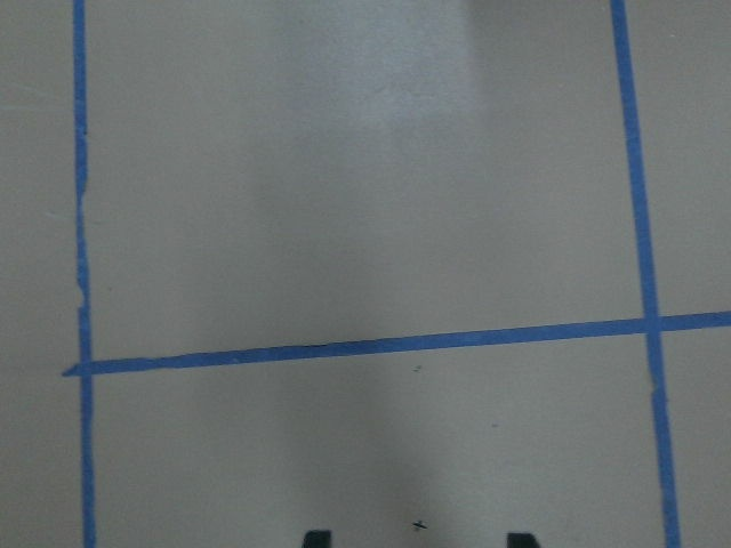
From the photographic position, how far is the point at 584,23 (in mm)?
373

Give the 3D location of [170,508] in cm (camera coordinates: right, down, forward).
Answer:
(-13.9, 16.8, 37.5)

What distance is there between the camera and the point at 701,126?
36.2 centimetres

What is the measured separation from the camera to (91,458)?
38.1 cm

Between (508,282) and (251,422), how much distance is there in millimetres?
206

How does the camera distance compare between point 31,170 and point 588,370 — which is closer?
point 588,370

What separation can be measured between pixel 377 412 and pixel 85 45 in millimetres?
353

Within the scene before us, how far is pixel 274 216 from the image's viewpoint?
0.38 meters

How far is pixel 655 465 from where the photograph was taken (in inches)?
13.87

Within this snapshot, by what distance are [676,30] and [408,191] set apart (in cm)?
21.8

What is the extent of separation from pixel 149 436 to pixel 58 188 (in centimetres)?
19.6

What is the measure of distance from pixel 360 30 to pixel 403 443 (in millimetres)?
298

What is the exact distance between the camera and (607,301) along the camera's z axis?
36.1 centimetres

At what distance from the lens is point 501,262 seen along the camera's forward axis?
1.207ft

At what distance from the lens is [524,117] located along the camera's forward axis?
1.221 ft

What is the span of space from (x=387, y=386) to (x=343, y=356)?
0.123 ft

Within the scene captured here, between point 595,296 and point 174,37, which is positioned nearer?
point 595,296

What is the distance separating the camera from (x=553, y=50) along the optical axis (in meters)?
0.37

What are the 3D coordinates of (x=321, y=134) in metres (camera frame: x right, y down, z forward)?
(-0.033, -0.100, 0.383)

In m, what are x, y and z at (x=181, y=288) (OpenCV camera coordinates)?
(-0.135, 0.012, 0.384)
